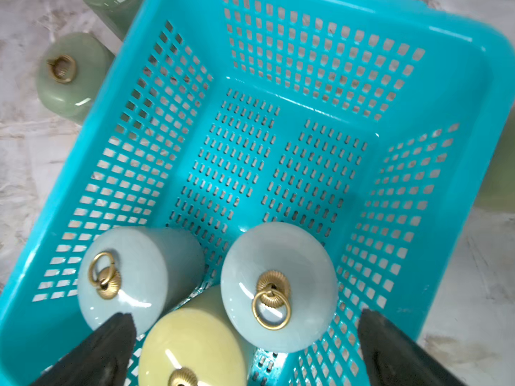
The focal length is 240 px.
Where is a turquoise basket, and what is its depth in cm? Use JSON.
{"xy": [488, 87], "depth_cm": 13.9}
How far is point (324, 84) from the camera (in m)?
0.230
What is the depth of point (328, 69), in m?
0.212
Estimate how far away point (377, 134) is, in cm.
24.2
